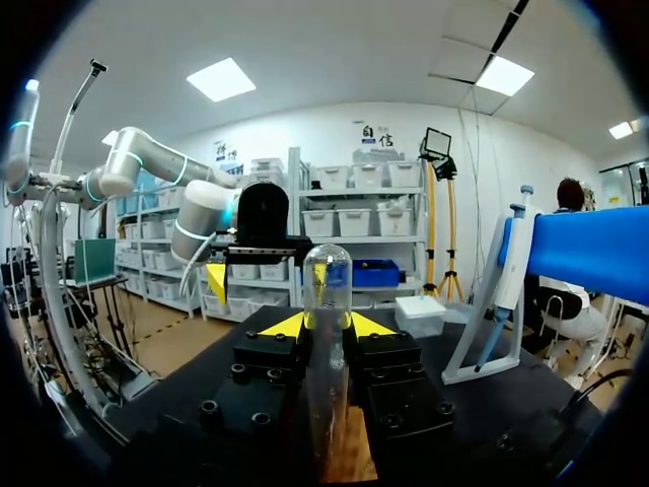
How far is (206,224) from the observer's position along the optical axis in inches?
14.13

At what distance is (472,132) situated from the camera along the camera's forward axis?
207.6 centimetres

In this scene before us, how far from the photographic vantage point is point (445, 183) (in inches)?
83.35

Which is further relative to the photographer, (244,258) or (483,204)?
(483,204)

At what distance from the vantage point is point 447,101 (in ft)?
6.60

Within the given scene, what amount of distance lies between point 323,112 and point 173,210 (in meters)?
2.42

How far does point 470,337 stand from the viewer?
0.25 metres

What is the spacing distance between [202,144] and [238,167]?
0.94 m

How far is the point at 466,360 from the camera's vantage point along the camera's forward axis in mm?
297

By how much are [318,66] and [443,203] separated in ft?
6.47

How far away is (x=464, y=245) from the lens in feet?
6.93

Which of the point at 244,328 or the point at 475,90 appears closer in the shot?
the point at 244,328

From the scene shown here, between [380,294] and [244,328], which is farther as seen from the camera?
[380,294]

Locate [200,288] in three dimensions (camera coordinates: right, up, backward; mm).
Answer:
(-1468, -584, -2084)

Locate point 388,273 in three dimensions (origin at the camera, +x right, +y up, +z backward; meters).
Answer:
(0.496, -0.296, -1.703)

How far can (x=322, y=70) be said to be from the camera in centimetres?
170.3

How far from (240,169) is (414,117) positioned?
2.31 m
